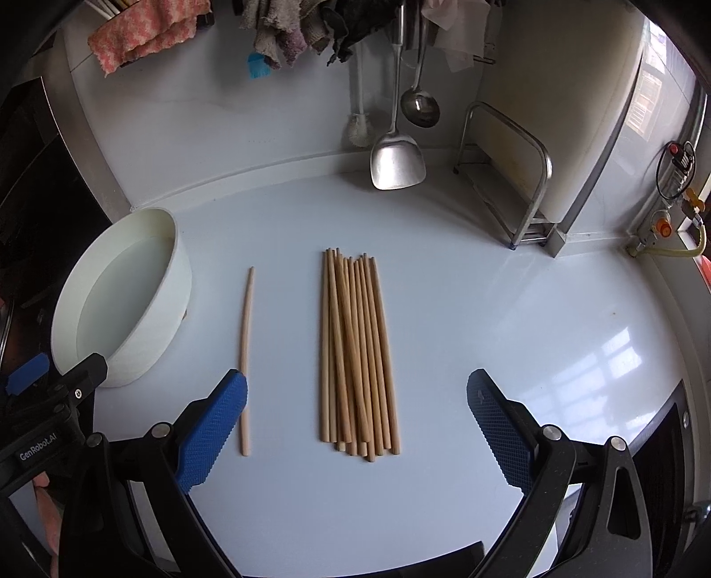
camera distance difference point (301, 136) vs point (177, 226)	11.1 cm.
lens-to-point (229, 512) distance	19.5 cm.
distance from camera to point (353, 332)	29.3 cm.
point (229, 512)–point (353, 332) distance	24.3 cm.
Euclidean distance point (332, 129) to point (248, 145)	14.8 cm.
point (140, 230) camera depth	35.0 cm.
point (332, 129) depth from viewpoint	40.3 cm.
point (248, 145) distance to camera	39.0 cm.
